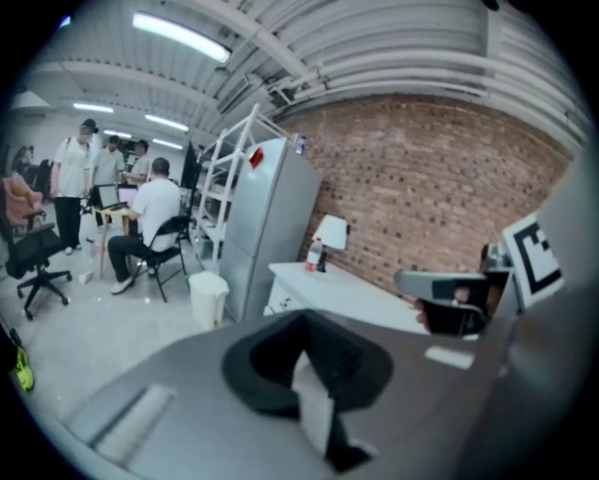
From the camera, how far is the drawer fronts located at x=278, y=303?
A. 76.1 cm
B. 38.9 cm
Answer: A
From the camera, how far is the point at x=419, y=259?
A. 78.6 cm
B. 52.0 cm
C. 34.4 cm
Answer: A
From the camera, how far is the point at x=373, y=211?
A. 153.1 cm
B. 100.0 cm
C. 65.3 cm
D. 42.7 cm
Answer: B
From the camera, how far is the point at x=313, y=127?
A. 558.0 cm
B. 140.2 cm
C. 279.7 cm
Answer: B
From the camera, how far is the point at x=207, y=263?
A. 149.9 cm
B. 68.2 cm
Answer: A
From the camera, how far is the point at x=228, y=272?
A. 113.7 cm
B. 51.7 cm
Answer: A
